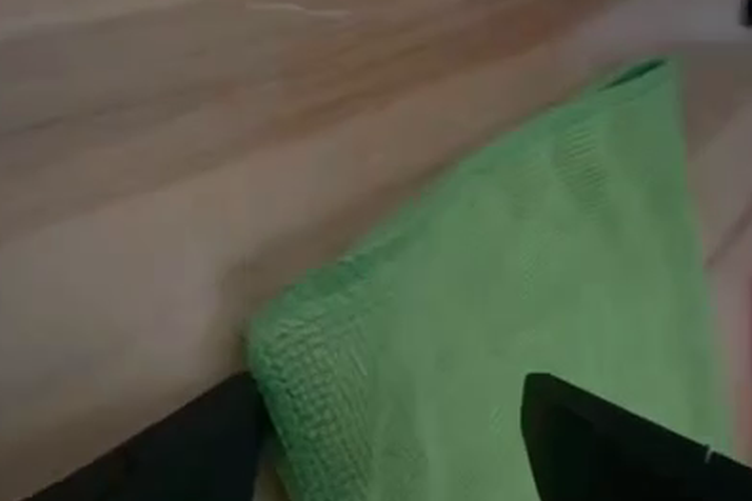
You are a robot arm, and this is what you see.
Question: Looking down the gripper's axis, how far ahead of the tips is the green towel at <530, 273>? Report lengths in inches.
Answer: Still 2.1 inches.

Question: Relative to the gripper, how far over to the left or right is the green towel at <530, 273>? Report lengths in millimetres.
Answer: For the green towel at <530, 273>: 37 millimetres to the right.

